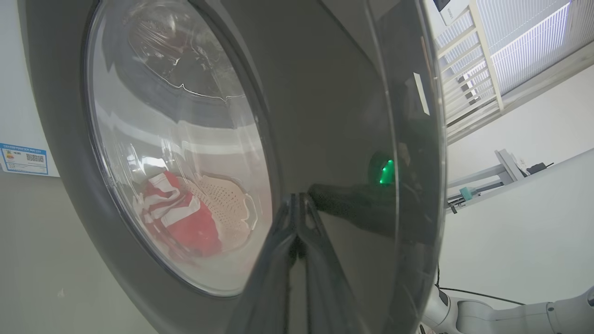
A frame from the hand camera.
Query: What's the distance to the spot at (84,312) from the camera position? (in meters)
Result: 0.455 meters
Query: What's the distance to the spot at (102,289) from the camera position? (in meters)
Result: 0.499 meters
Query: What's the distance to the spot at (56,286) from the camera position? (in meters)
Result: 0.448 meters
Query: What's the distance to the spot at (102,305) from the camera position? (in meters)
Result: 0.484 meters
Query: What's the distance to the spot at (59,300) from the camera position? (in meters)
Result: 0.440 meters
